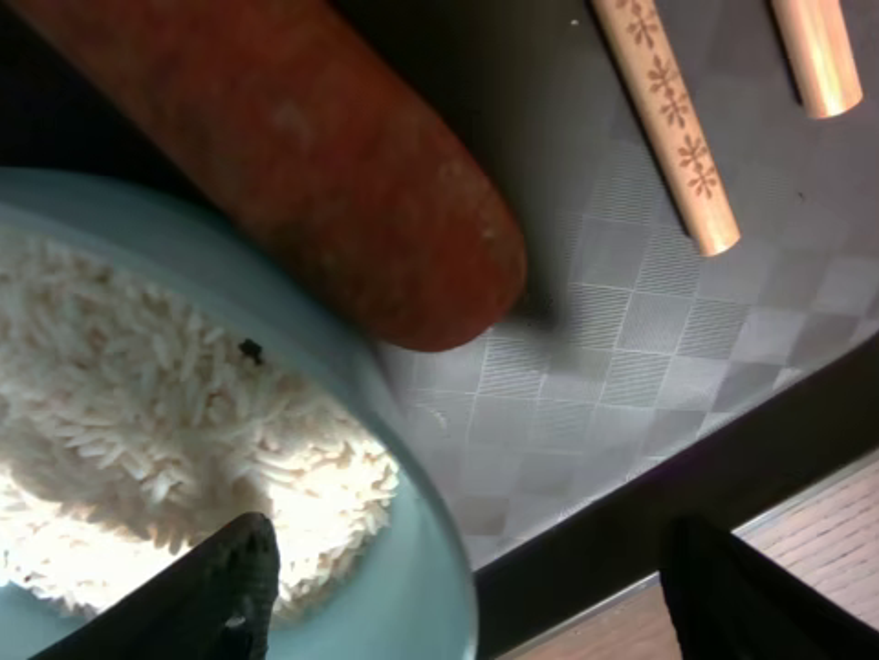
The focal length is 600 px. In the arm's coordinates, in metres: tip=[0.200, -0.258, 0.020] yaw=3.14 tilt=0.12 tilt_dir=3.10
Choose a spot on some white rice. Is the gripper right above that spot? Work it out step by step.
White rice: at (92, 429)
Spot straight below the gripper: (463, 542)
Error right in the image: about -0.057 m
Error up in the image: about 0.017 m
Image right, in the arm's axes = (cos(yaw), sin(yaw)) = (cos(3.14), sin(3.14)) = (-1.000, 0.002)
Image up, in the arm's axes = (-sin(yaw), cos(yaw)) = (-0.002, -1.000)
Move = error right * image right + error up * image up = -0.057 * (-1.000, 0.002) + 0.017 * (-0.002, -1.000) = (0.057, -0.017) m
Target = tip + move = (0.200, -0.258) + (0.057, -0.017) = (0.257, -0.275) m
Length of the move = sqrt(0.057^2 + (-0.017)^2) = 0.059 m
Lined up (within 0.02 m)? 0.059 >= 0.02, so no
